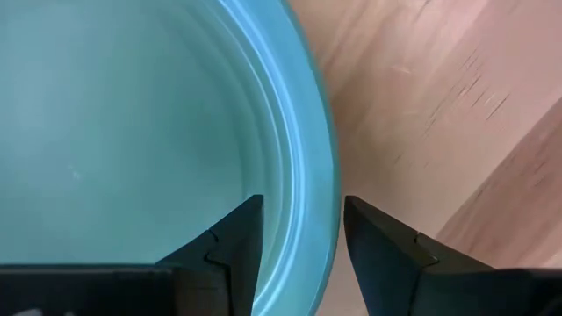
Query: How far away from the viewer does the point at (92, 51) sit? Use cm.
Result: 12.2
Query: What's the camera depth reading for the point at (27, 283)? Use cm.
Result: 3.5
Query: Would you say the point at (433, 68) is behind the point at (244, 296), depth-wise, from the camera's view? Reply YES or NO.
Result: YES
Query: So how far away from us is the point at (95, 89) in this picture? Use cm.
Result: 12.6
